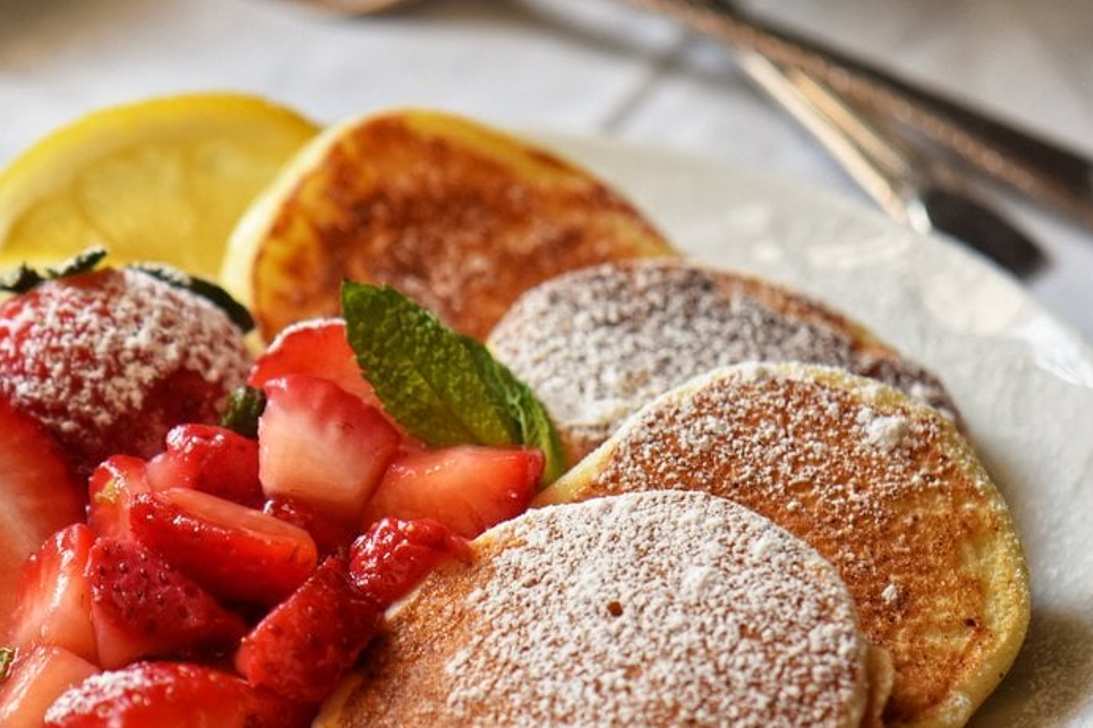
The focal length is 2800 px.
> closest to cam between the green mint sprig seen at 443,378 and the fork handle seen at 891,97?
The green mint sprig.
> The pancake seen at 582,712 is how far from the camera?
34.0cm.
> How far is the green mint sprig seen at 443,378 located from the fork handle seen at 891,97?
15.5cm.
